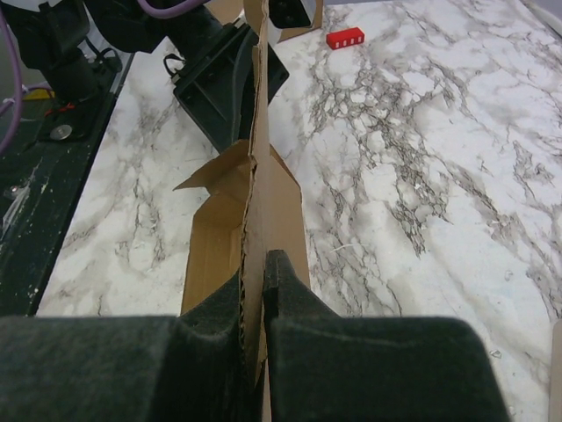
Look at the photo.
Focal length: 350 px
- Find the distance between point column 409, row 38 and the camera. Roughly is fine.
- The estimated depth of point column 409, row 38 from the camera is 58 centimetres.
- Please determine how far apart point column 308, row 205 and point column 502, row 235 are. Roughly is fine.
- The real-world distance between point column 308, row 205 and point column 502, row 235 is approximately 20 centimetres.
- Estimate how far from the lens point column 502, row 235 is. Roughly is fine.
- From the viewpoint of this photo, point column 502, row 235 is 35 centimetres away.
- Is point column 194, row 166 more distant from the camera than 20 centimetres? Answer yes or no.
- yes
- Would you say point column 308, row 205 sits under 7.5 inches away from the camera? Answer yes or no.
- no
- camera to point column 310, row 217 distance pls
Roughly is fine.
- From the lens, point column 310, row 217 is about 38 centimetres away.
